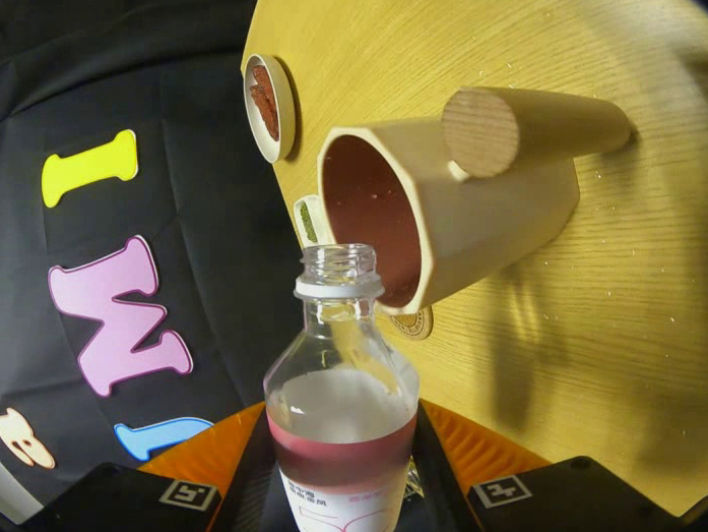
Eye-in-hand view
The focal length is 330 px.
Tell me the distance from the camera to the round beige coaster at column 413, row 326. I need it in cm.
Roughly 34.9 cm.

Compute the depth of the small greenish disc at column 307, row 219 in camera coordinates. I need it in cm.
51.5 cm from the camera.

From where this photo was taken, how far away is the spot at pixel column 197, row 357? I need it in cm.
Looks like 64.0 cm.

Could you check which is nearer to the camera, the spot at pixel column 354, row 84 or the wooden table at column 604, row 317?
It's the wooden table at column 604, row 317.

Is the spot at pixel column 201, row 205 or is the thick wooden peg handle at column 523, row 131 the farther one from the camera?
My answer is the spot at pixel column 201, row 205.

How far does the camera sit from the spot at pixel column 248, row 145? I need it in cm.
Roughly 74.6 cm.

